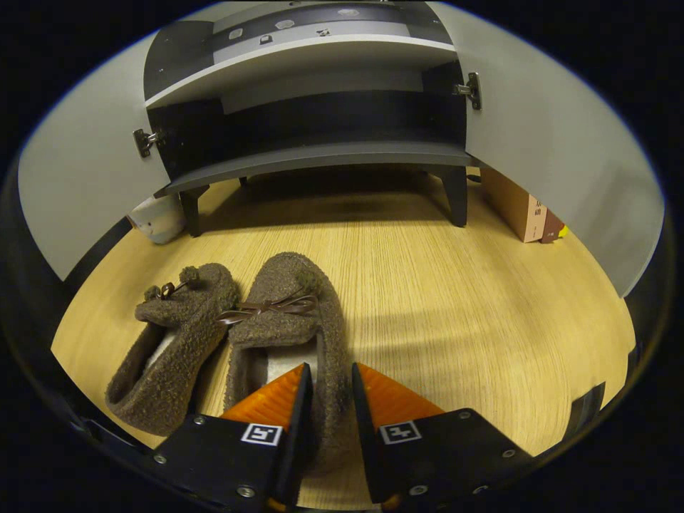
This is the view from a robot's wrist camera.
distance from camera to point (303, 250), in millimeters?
317 mm
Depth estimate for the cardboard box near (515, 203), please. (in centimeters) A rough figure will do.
29 cm
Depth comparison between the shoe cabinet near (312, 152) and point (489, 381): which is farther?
The shoe cabinet near (312, 152)
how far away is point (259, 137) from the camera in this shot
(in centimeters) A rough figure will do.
49 cm
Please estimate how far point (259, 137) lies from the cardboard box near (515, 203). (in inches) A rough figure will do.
23 in
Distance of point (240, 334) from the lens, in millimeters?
139 mm
